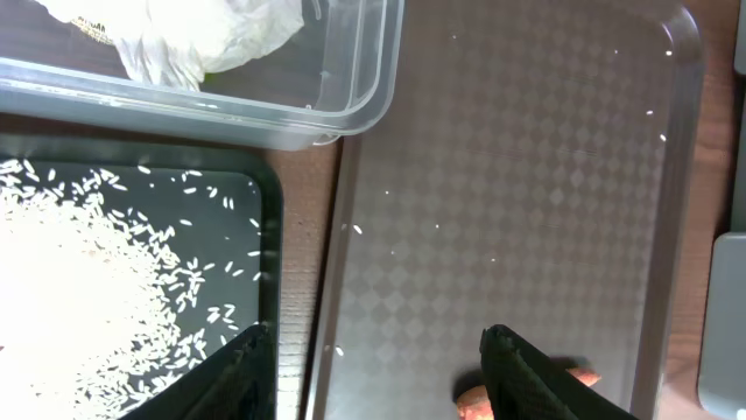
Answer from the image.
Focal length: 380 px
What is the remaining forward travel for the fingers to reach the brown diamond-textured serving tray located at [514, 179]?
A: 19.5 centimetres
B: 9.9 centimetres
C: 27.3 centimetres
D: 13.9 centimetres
A
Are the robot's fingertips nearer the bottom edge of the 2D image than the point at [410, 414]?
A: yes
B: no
B
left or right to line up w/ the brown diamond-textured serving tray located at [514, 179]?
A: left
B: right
B
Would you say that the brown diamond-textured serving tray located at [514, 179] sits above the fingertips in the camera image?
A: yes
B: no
A
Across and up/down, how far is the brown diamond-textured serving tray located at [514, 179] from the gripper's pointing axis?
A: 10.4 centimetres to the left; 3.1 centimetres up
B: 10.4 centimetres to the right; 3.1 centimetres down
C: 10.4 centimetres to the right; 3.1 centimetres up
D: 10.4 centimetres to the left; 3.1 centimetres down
B
